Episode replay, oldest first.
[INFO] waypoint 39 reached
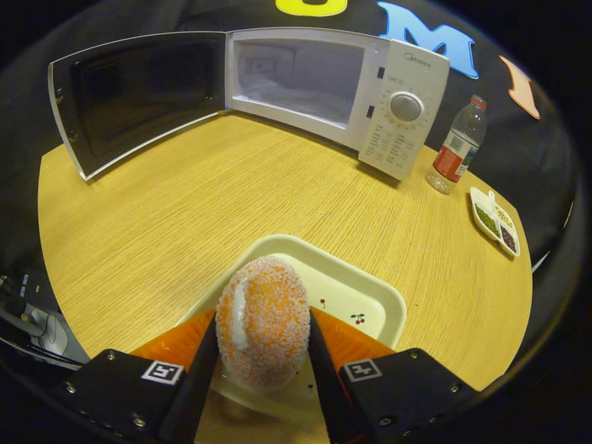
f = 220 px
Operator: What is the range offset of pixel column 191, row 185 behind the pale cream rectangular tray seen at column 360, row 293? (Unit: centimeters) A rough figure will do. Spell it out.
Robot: Six centimetres.
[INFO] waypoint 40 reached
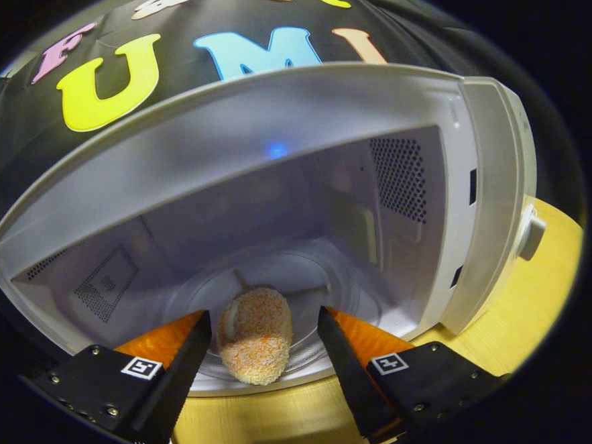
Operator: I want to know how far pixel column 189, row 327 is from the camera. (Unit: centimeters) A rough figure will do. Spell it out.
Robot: Eleven centimetres.
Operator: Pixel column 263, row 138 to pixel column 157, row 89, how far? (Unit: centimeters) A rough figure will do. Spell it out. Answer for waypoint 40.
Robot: Fifty-three centimetres.
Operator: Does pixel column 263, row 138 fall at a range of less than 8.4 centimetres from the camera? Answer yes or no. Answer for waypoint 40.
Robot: Yes.
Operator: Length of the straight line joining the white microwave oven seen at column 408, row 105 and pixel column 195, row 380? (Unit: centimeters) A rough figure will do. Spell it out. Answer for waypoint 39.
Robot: Thirty-five centimetres.
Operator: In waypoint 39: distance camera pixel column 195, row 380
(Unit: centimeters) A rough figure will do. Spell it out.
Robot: Six centimetres.
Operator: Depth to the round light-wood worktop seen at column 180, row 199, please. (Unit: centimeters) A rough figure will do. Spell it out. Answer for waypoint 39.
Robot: Twenty-three centimetres.
